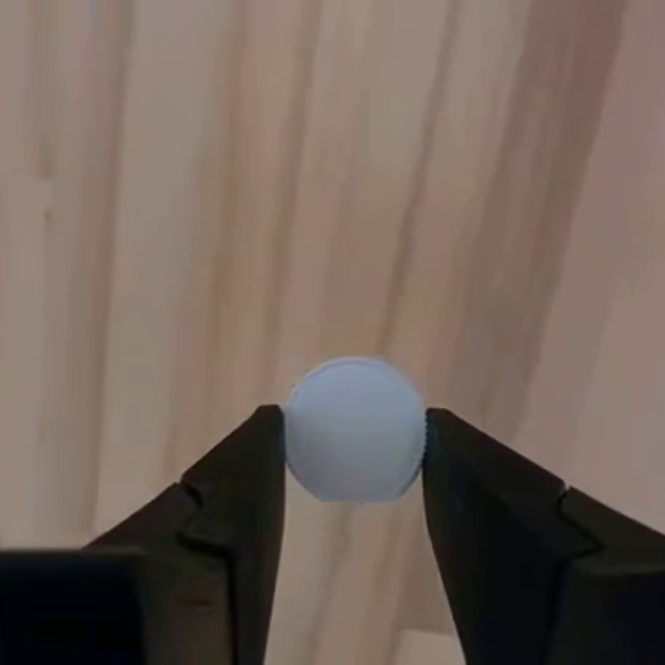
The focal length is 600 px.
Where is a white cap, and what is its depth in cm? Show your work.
Location: (355, 403)
Opposite edges: (353, 357), (353, 501)
Span in pixels = 501 - 357 = 144 px
Physical span ≈ 2.5 cm
Distance = focal length * physical span / span in pixels = 600 * 2.5 / 144 = 10.4 cm
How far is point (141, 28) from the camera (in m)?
0.181
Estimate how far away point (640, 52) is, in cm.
17.7
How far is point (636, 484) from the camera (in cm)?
20.6
